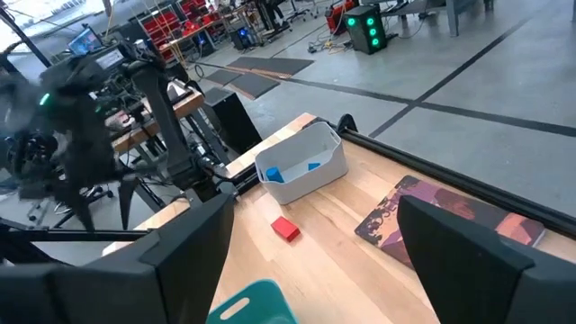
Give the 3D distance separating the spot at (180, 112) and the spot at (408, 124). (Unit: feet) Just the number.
5.1
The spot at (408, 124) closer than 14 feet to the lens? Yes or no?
Yes
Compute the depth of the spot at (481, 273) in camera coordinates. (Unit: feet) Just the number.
0.2
